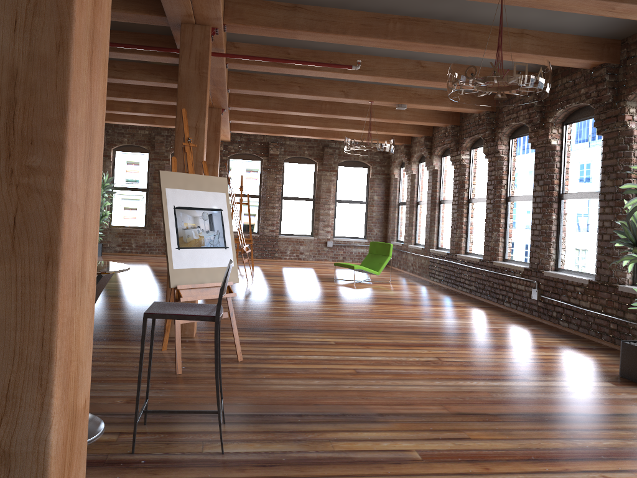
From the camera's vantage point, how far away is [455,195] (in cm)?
1060

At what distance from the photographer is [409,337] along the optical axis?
601 centimetres

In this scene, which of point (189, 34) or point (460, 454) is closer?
point (460, 454)

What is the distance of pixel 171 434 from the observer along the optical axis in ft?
10.1

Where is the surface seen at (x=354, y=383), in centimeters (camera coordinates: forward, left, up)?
(422, -27, -130)

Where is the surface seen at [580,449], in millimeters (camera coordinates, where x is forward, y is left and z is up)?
(3175, -1507, -1360)

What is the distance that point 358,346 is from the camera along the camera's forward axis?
17.8 ft

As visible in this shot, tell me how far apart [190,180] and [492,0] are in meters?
2.94

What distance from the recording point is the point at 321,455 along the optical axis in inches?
115

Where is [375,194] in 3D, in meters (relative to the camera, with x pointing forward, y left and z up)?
(15.19, -1.57, 0.52)

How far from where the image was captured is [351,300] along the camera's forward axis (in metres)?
8.46

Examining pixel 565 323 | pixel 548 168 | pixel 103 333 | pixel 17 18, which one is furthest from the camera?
pixel 548 168

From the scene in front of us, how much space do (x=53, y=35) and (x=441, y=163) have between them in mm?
11200

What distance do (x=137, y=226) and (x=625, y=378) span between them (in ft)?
40.0

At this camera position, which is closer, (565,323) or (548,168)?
(565,323)

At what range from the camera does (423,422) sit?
346 centimetres

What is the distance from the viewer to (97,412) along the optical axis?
3353 mm

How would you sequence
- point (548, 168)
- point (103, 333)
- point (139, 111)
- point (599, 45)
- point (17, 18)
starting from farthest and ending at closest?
1. point (139, 111)
2. point (548, 168)
3. point (599, 45)
4. point (103, 333)
5. point (17, 18)

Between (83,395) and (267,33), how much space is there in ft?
16.3

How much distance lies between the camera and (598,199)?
6663 millimetres

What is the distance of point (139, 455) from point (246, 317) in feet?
12.5

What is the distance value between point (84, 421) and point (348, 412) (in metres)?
2.52

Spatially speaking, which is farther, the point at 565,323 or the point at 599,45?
the point at 565,323
